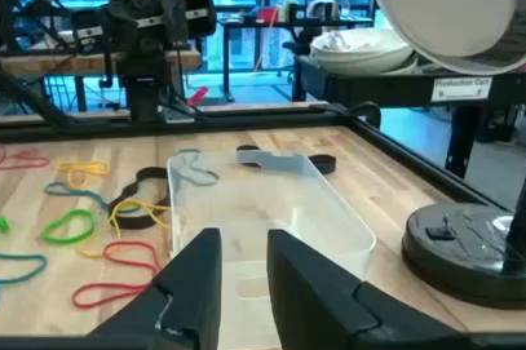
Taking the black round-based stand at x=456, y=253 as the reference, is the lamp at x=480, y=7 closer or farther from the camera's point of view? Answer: closer
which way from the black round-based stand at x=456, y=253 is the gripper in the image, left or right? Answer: left
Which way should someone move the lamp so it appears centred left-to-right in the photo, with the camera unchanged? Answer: left
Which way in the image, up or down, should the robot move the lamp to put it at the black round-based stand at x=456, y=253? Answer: down
